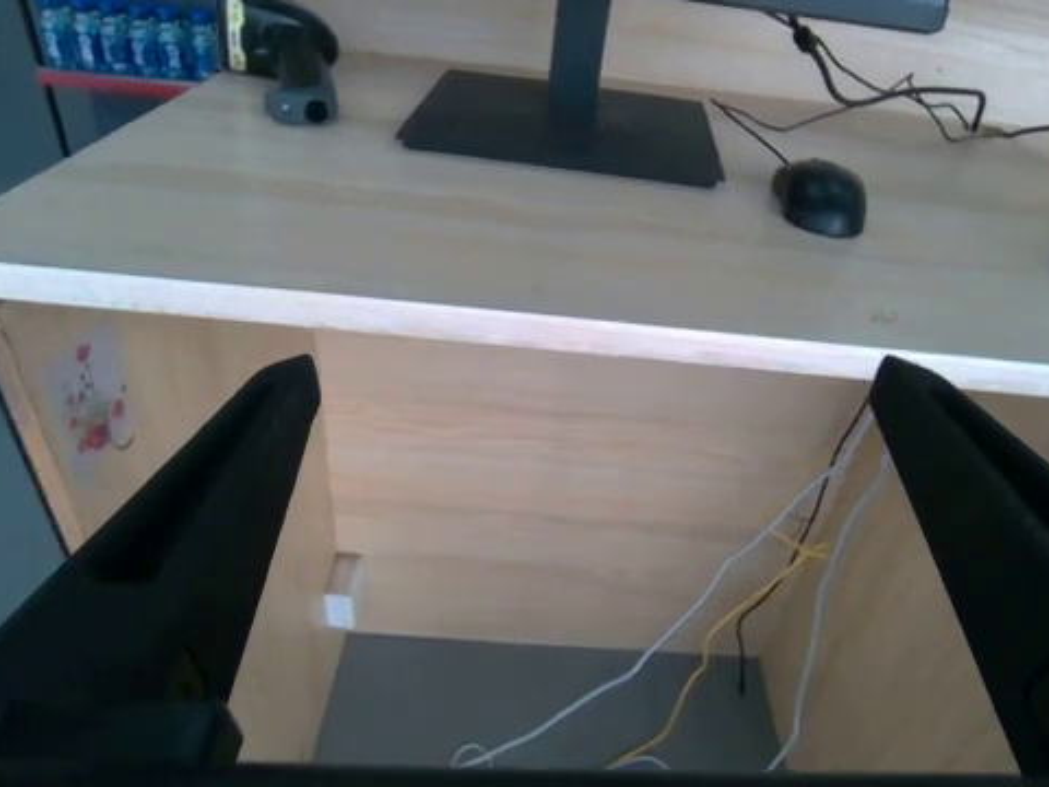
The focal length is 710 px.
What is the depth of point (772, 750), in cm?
107.4
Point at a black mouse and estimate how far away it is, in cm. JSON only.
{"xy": [820, 197], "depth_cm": 42.3}
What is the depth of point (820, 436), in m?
0.906
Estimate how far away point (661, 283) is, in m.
0.344
